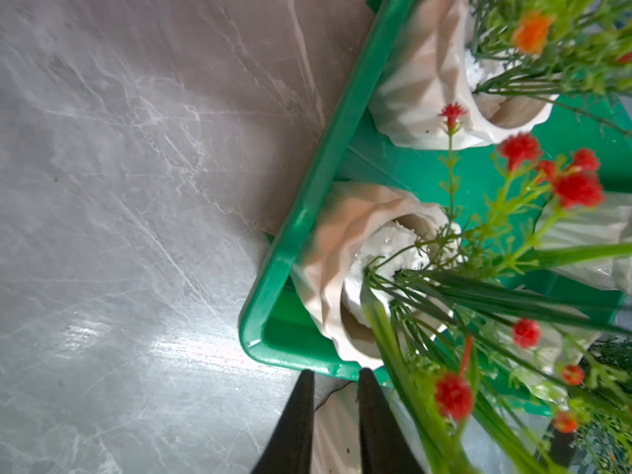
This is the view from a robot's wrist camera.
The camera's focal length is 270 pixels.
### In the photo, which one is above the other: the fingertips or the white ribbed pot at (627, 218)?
The white ribbed pot at (627, 218) appears above the fingertips in the photo.

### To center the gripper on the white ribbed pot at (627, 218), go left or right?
Right, I think.

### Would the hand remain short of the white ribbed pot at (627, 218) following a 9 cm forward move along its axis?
yes

